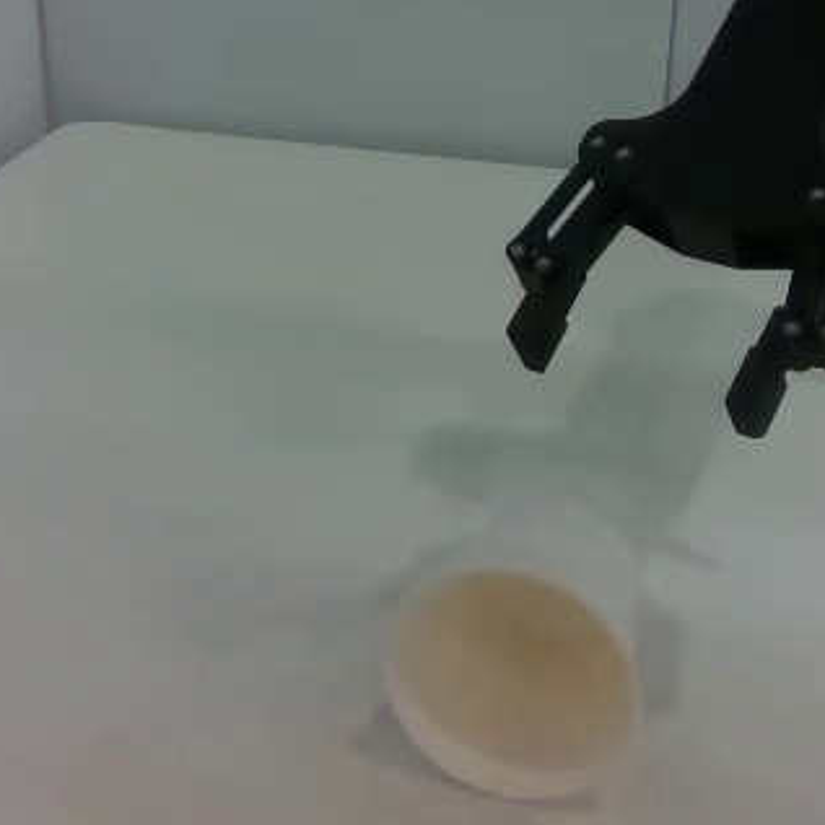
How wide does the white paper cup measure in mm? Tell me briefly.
The width of the white paper cup is 77 mm.
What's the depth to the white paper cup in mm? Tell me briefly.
The white paper cup lies at roughly 504 mm from the camera.
